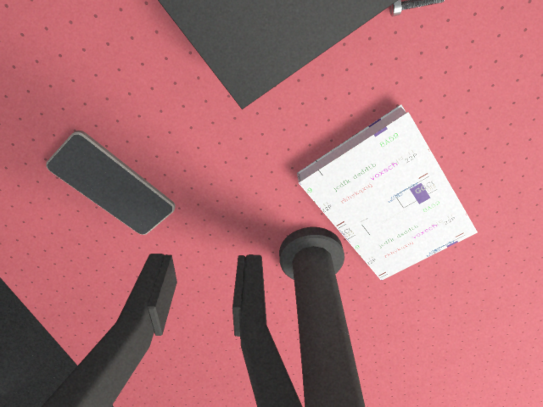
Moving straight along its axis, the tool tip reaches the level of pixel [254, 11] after 23.3 centimetres.
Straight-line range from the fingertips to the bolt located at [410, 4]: 33.9 centimetres.
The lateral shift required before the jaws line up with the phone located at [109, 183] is 17.4 centimetres left.
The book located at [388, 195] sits 36.5 centimetres from the gripper's fingertips.
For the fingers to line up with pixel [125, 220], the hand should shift 16.8 centimetres left.
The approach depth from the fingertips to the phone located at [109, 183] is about 29.0 centimetres.
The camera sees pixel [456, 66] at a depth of 39.3 centimetres.
